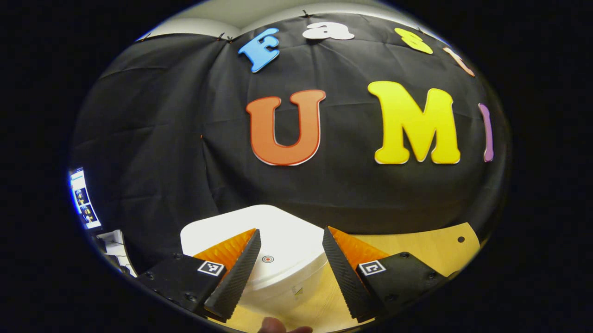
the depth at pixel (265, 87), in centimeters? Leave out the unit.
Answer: 47.8
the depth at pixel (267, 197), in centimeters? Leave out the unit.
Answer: 54.0
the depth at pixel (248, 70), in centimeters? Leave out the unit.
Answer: 49.1
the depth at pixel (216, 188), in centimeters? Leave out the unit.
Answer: 63.2
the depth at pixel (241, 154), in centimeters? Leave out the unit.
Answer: 54.3
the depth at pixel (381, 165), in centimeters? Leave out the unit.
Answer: 38.1
